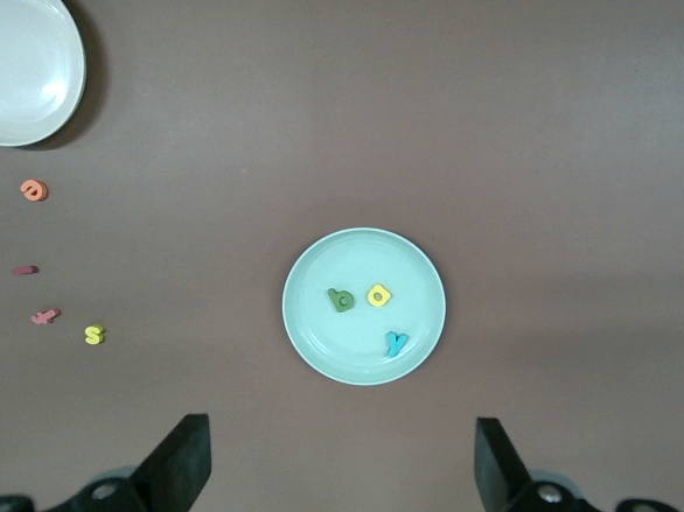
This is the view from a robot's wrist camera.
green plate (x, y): <363, 308>
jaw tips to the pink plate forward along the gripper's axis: not found
